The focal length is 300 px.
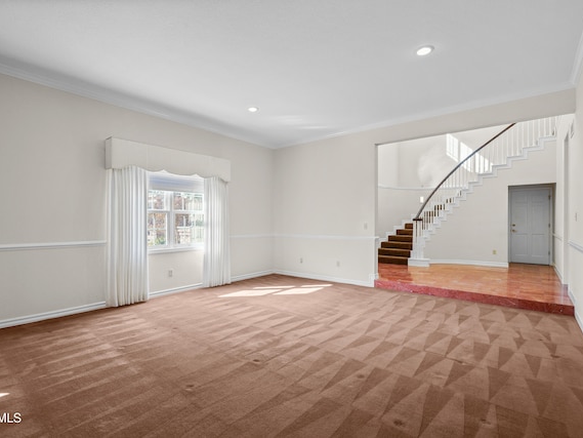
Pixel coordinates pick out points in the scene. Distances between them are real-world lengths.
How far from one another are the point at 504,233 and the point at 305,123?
5.56m

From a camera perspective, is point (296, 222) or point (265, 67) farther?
point (296, 222)

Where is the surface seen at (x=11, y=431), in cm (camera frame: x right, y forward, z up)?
(-169, 176, -128)

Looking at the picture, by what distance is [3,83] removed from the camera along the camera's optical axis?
337 cm

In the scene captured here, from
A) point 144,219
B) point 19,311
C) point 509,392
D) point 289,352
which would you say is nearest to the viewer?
point 509,392

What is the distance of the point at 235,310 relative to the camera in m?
4.22

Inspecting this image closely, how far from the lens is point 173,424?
1858 millimetres

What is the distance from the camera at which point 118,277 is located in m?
4.27

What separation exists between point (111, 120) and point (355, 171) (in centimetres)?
423

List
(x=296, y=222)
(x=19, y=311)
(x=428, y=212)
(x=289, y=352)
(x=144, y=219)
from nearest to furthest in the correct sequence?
(x=289, y=352) < (x=19, y=311) < (x=144, y=219) < (x=296, y=222) < (x=428, y=212)

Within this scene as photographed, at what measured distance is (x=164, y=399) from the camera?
2110 mm

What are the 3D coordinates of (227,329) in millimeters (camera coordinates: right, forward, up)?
(-740, 3479, -1278)

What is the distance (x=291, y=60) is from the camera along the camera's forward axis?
3.39m

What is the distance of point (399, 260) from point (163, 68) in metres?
6.66

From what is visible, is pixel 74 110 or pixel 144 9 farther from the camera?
pixel 74 110

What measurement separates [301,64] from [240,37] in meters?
0.82

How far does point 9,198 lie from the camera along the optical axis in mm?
3400

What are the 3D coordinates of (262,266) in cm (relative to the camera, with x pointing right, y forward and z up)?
(-66, 685, -107)

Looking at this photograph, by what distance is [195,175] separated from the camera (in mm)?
5419

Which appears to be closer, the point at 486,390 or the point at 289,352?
the point at 486,390

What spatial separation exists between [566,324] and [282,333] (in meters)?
3.38

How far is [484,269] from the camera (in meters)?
7.12

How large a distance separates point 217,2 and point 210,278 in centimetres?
429
